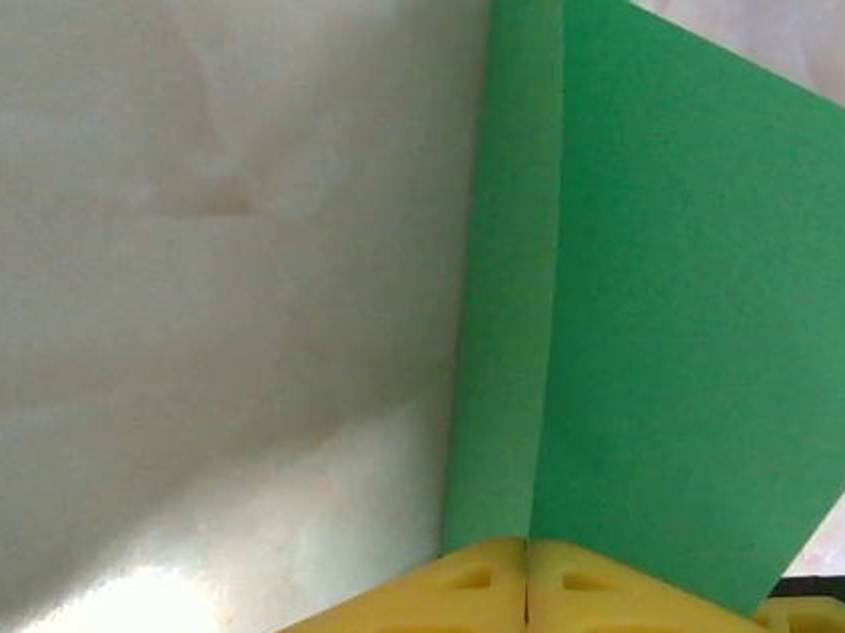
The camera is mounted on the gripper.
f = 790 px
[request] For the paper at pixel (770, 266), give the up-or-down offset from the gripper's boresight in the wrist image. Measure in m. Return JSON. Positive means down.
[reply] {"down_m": -0.035}
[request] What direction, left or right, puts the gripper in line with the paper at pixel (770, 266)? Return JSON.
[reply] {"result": "right"}
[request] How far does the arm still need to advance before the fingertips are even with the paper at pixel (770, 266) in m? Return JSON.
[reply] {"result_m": 0.014}
